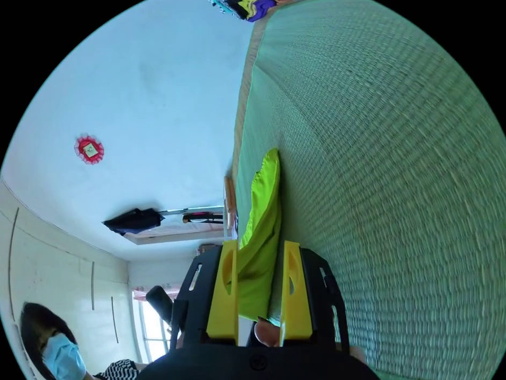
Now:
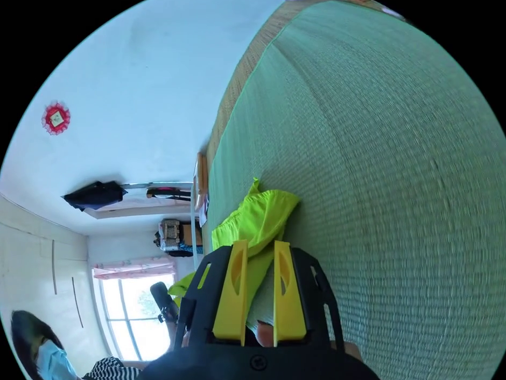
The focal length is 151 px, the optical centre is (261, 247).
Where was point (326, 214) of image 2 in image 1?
[304, 162]
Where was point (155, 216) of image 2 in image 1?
[193, 242]
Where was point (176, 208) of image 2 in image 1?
[212, 233]
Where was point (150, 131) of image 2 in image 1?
[179, 161]
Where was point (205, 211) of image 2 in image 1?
[236, 228]
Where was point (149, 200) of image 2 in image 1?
[185, 225]
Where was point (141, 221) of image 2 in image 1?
[179, 247]
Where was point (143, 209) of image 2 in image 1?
[182, 235]
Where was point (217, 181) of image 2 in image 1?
[241, 195]
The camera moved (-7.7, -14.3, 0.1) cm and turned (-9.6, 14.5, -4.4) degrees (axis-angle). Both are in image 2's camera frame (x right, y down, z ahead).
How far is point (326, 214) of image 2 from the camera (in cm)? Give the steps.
Match in image 1: (304, 162)
Lens distortion: too large to triangulate
Depth by eye ≈ 24.0 cm
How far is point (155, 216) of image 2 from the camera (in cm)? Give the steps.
Match in image 1: (193, 242)
Lens distortion: too large to triangulate
Depth by eye ≈ 308.0 cm
